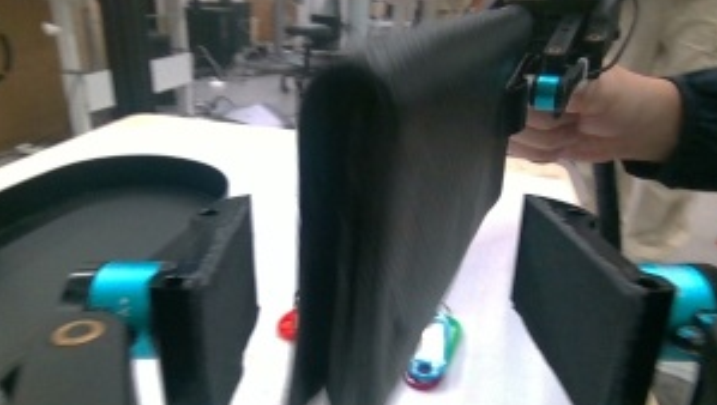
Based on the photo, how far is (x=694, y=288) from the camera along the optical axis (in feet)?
0.27

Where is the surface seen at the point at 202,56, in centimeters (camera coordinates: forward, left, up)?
(349.3, 104.3, 97.5)

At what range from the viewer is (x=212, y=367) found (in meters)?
0.08

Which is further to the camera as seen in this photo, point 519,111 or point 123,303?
point 519,111

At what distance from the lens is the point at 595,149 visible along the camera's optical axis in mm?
356

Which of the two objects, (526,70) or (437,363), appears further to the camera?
(437,363)

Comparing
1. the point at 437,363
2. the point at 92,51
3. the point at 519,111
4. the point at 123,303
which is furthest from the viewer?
the point at 92,51

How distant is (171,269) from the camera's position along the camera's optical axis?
0.260ft

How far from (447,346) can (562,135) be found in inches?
5.86

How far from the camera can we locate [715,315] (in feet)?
0.25

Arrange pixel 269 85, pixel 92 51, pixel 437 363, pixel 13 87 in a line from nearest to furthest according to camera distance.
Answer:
pixel 437 363 < pixel 13 87 < pixel 92 51 < pixel 269 85

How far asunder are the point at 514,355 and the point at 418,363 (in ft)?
0.19

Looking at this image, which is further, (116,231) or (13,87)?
(13,87)

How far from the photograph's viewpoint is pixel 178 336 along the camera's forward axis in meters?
0.07

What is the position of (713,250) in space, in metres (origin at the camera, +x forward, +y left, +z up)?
(1.786, -1.201, -0.164)

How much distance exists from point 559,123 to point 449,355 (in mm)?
155

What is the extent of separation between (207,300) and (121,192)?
41.9 centimetres

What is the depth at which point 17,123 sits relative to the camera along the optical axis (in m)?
2.32

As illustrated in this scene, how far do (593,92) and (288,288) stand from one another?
216 millimetres

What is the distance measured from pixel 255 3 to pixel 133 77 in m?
2.54

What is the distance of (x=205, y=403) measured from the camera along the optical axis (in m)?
0.08

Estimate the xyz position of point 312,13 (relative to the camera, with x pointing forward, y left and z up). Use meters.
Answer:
(3.882, 0.338, 1.387)

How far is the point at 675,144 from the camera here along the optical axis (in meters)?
0.36
